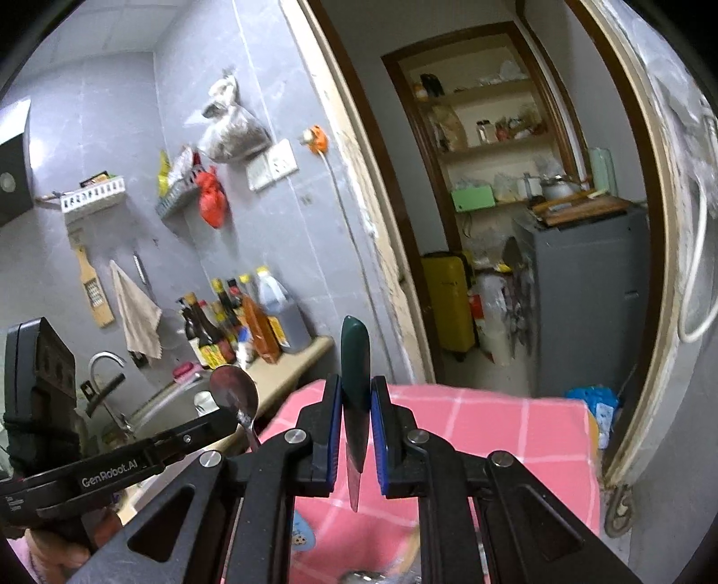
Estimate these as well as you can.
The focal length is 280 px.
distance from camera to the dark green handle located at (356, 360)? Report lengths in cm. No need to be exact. 11
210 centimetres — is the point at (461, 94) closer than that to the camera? Yes
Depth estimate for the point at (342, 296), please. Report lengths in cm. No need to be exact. 69
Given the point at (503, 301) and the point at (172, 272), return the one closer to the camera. point at (172, 272)
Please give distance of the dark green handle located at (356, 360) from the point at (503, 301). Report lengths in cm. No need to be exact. 145
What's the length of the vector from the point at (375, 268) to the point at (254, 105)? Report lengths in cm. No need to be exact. 55
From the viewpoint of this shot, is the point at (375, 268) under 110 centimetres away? Yes
